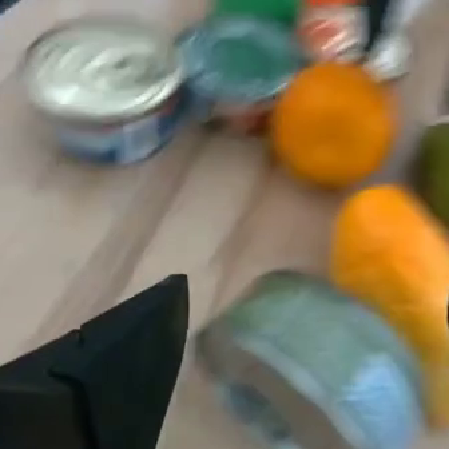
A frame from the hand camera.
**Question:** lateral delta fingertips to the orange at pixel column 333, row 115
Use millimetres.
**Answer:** About 20 mm to the right, I think.

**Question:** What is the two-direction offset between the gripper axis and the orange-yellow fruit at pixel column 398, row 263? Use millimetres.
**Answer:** Move the gripper 47 mm to the right and 35 mm down.

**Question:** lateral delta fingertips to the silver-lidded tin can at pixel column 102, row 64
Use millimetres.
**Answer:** About 109 mm to the left, I think.

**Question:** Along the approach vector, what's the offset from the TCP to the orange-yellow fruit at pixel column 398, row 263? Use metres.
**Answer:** 0.085 m forward.

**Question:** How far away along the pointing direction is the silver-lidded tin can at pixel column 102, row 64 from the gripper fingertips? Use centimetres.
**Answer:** Something like 16.4 cm.

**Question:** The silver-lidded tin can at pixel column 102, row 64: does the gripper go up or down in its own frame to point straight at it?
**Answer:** It's up in the gripper's frame.

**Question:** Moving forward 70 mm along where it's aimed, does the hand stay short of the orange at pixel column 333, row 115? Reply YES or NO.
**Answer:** YES.

